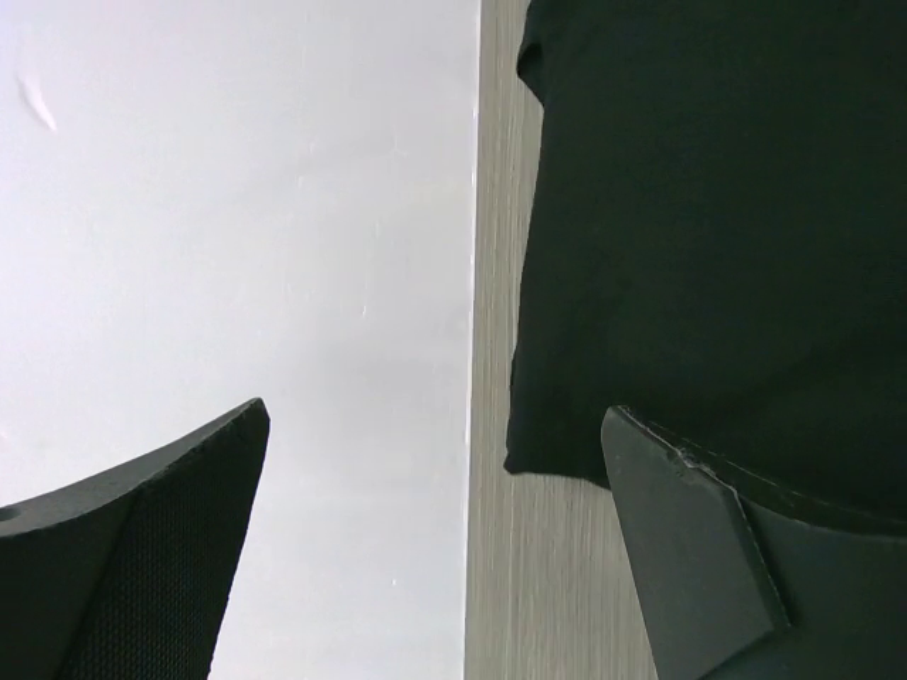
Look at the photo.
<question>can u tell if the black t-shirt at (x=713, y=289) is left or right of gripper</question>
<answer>right</answer>
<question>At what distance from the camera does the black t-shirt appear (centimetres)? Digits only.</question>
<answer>19.0</answer>
